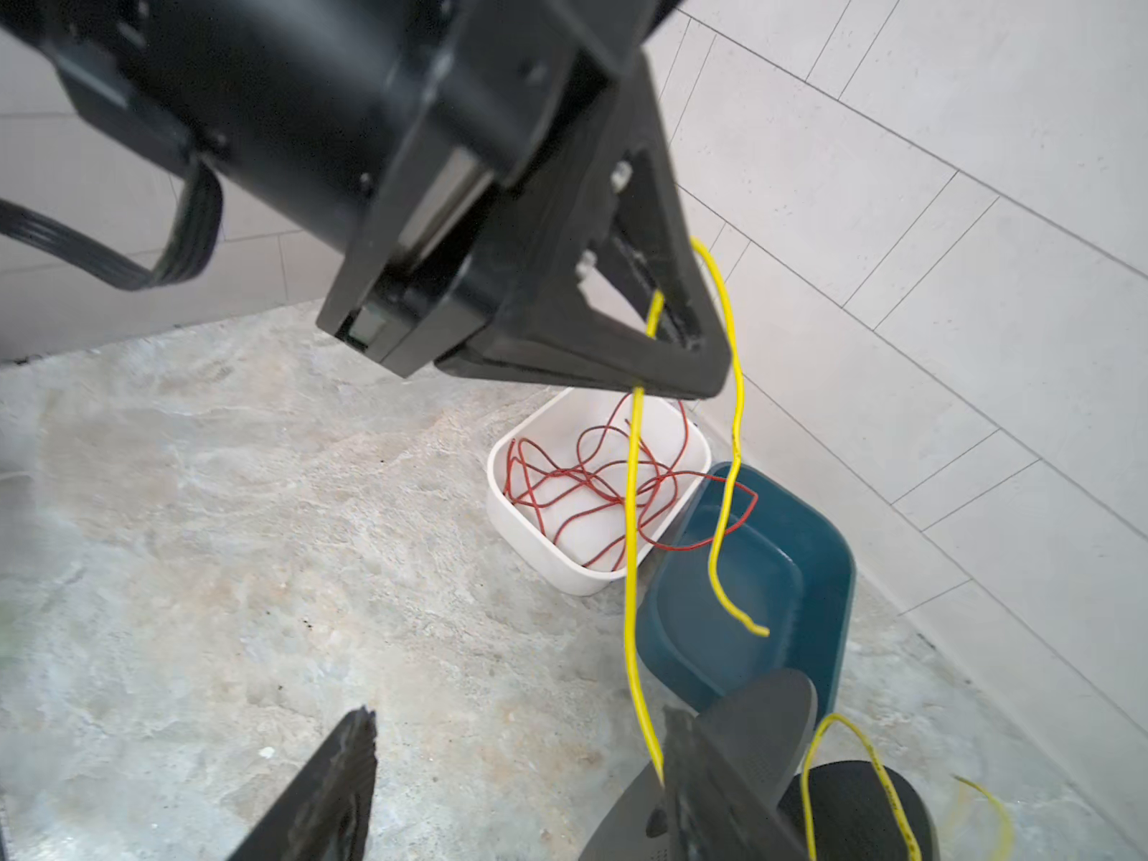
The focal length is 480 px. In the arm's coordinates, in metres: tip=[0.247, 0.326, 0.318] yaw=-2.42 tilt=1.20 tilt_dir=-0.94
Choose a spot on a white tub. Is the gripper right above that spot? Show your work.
White tub: at (524, 536)
Spot straight below the gripper: below the picture
Offset right in the picture ~ 0.070 m
Offset up in the picture ~ 0.211 m
Picture right, in the arm's axes = (cos(yaw), sin(yaw)) = (cos(-2.42), sin(-2.42)) = (-0.751, -0.661)
Picture up, in the arm's axes = (-sin(yaw), cos(yaw)) = (0.661, -0.751)
Move = offset right * picture right + offset up * picture up = 0.070 * (-0.751, -0.661) + 0.211 * (0.661, -0.751) = (0.087, -0.205) m
Goal = tip + move = (0.247, 0.326) + (0.087, -0.205) = (0.334, 0.121) m
Distance to move = sqrt(0.087**2 + (-0.205)**2) = 0.223 m
Lined up (within 0.02 m)? 0.223 >= 0.02, so no
